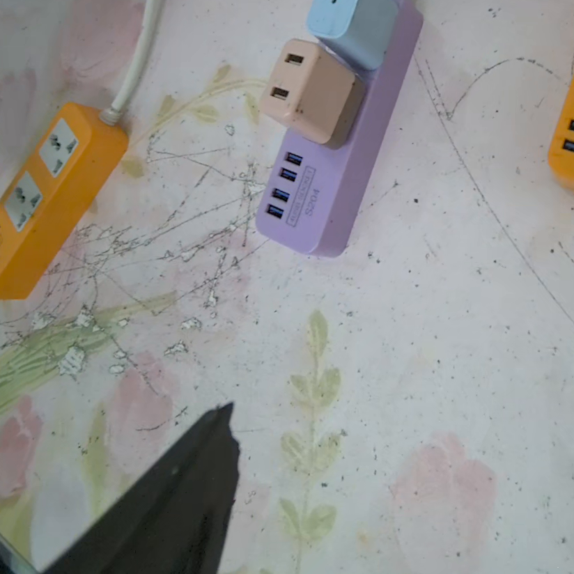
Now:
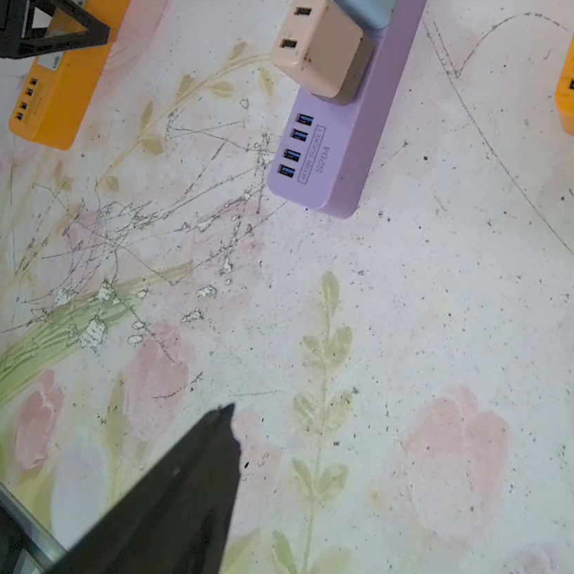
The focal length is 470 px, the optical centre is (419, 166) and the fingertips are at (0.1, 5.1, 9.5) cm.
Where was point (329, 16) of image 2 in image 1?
[322, 65]
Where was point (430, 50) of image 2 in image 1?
[422, 89]
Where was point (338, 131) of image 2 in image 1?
[328, 174]
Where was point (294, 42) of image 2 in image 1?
[285, 92]
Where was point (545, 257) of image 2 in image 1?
[533, 309]
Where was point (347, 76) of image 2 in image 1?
[338, 122]
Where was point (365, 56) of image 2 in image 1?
[357, 99]
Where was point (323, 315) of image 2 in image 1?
[311, 355]
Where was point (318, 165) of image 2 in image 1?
[308, 208]
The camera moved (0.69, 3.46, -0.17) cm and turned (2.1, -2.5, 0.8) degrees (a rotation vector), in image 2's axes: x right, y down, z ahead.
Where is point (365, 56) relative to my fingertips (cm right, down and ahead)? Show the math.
In image 1: (357, 99)
Lens distortion: small
Corrected for the turn = (357, 99) rotated by (-2.1, 2.5, -0.8) degrees = (377, 117)
Disparity in y = 117 - 56 = 61 px
Pixels from centre = 117 - 166 = -49 px
Depth = (focal length * move down - pixels from centre * move ahead) / disparity = (470 * 3.46 - (-49) * (-0.17)) / 61 = (1626.2 - 8.33) / 61 = 1617.87 / 61 = 26.5 cm
Right of the camera ≈ -3.0 cm
Down from the camera ≈ -5.8 cm
Offset = (right, down, depth) - fingertips = (-3.0, -5.8, 26.5) - (0.1, 5.1, 9.5) = (-3.1, -10.9, 17.0) cm
Between the fingers? no
